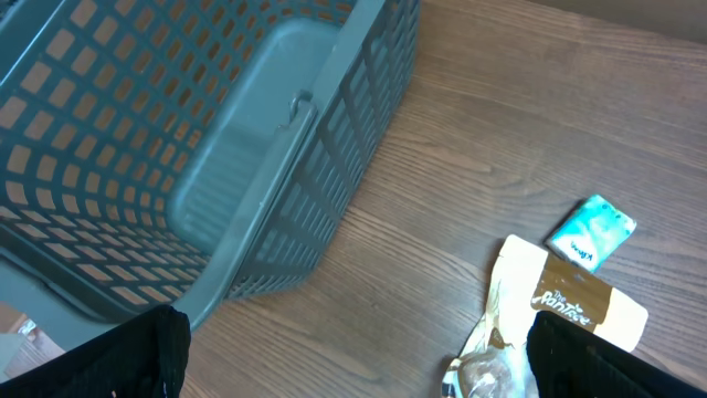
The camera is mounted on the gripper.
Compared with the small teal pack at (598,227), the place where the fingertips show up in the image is lower.
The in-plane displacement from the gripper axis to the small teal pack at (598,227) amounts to 10.2 inches to the right and 4.7 inches down.
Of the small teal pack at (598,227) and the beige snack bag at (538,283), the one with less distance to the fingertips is the beige snack bag.
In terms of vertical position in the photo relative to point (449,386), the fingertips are further up.
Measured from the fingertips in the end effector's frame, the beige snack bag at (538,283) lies 7.3 inches to the right, 6.3 inches down and 8.5 inches forward.
